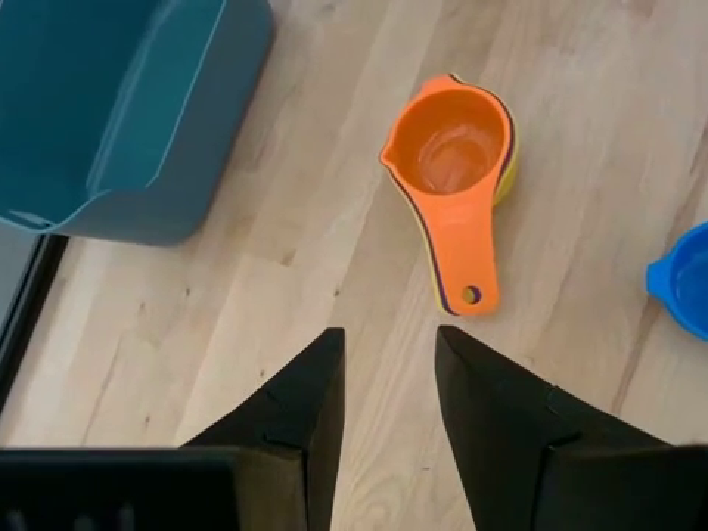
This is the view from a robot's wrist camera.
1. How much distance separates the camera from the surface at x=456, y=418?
9.6 centimetres
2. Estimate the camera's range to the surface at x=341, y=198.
36.3 centimetres
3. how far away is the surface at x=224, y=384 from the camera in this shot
37.0 centimetres
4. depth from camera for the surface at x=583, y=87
31.0 centimetres
